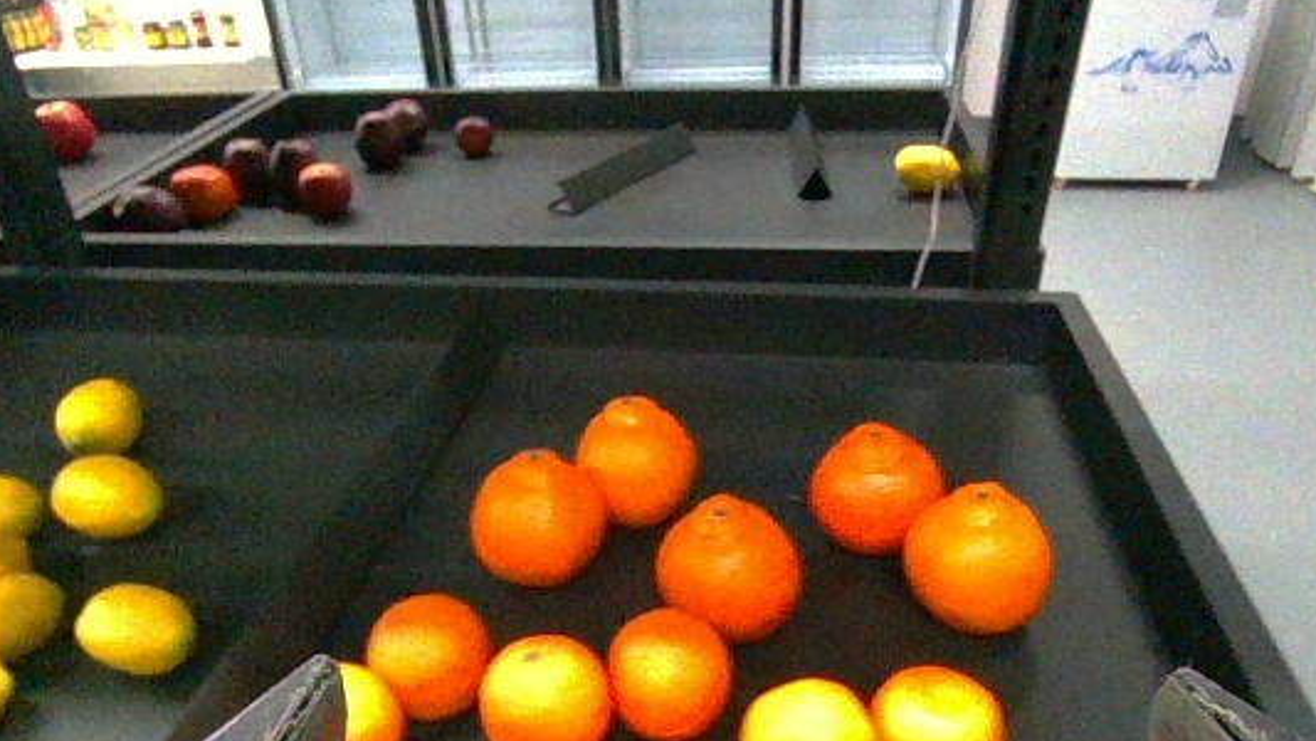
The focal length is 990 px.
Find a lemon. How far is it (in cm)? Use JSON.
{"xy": [104, 492], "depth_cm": 76.7}
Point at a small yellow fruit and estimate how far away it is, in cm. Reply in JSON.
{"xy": [99, 418], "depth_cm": 87.0}
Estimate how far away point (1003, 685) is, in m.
0.62
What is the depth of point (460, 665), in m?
0.60
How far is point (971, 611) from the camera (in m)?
0.63
